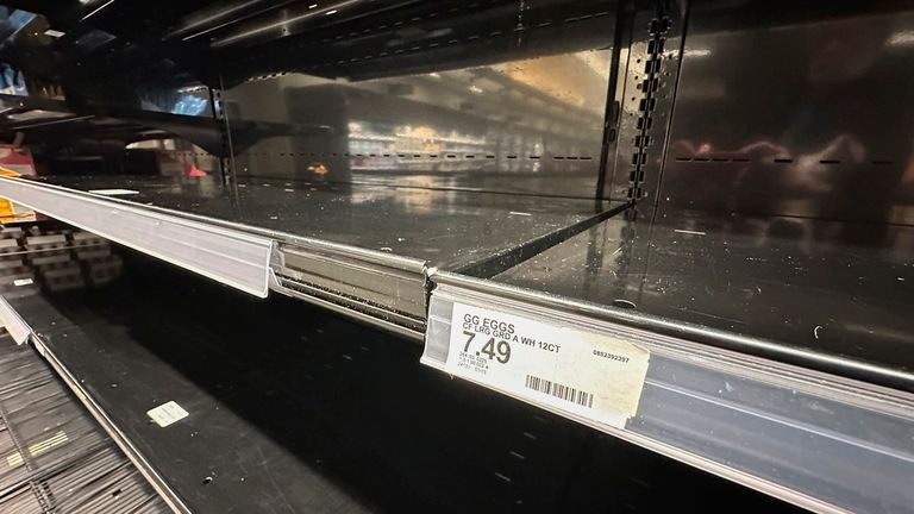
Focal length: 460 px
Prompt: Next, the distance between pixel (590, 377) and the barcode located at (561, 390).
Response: roughly 1.2 centimeters

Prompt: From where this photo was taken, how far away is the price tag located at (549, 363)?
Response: roughly 15.4 centimeters

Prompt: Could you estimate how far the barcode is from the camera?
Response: roughly 15.3 centimeters

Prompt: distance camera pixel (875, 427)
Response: roughly 11.5 centimeters

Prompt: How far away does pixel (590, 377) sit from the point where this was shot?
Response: roughly 14.7 centimeters

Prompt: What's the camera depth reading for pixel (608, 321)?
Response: roughly 14.7 centimeters

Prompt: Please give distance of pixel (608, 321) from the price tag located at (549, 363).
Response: roughly 2.4 centimeters

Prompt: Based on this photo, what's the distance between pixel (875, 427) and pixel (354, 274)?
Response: roughly 18.6 centimeters

